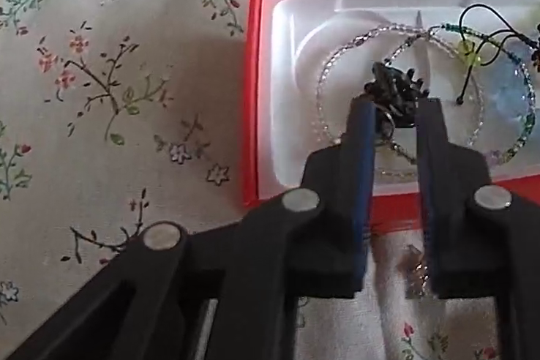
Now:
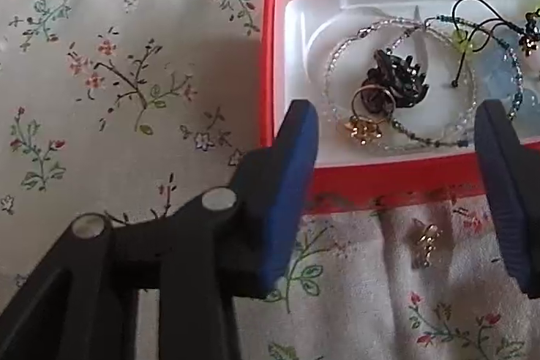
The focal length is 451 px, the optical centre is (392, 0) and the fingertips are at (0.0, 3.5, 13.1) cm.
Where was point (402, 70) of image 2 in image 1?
[403, 85]
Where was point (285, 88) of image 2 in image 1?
[270, 98]
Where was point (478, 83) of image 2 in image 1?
[485, 101]
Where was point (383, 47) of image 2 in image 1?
[381, 57]
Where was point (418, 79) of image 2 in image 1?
[420, 96]
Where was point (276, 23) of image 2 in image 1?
[263, 24]
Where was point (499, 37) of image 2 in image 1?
[510, 50]
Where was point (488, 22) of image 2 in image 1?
[498, 33]
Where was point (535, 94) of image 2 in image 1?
out of view
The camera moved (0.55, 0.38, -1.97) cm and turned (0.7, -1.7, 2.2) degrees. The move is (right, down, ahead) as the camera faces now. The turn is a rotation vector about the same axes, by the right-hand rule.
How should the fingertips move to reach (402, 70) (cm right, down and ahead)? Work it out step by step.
Same point in image 1: (403, 85)
Lens distortion: small
Without the rotation = (403, 85) rotated by (-0.7, 1.7, -2.2) degrees = (420, 90)
Shift in y = 90 - 70 = 20 px
Pixels from centre = 90 - 0 = 90 px
Depth = (focal length · move down - pixels from centre · move ahead) / shift = (451 · 0.38 - 90 · (-1.97)) / 20 = (171.38 - (-177.3)) / 20 = 348.68 / 20 = 17.4 cm
Right of the camera = (x - centre x) · depth / focal length = (402 - 392) · 17.4 / 451 = 0.4 cm
Down from the camera = (y - centre y) · depth / focal length = (70 - 0) · 17.4 / 451 = 2.7 cm
From the fingertips = (right, down, depth) - fingertips = (0.4, 2.7, 17.4) - (0.0, 3.5, 13.1) = (0.4, -0.8, 4.3) cm
Is that point where the fingertips would close? no
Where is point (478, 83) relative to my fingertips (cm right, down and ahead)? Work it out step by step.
Same point in image 1: (485, 101)
Lens distortion: small
Without the rotation = (485, 101) rotated by (-0.7, 1.7, -2.2) degrees = (503, 104)
Shift in x = 503 - 478 = 25 px
Pixels from centre = 503 - 392 = 111 px
Depth = (focal length · move right - pixels from centre · move ahead) / shift = (451 · 0.55 - 111 · (-1.97)) / 25 = (248.05 - (-218.67)) / 25 = 466.72 / 25 = 18.7 cm
Right of the camera = (x - centre x) · depth / focal length = (478 - 392) · 18.7 / 451 = 3.6 cm
Down from the camera = (y - centre y) · depth / focal length = (83 - 0) · 18.7 / 451 = 3.4 cm
From the fingertips = (right, down, depth) - fingertips = (3.6, 3.4, 18.7) - (0.0, 3.5, 13.1) = (3.6, -0.1, 5.6) cm
Is that point where the fingertips would close? no
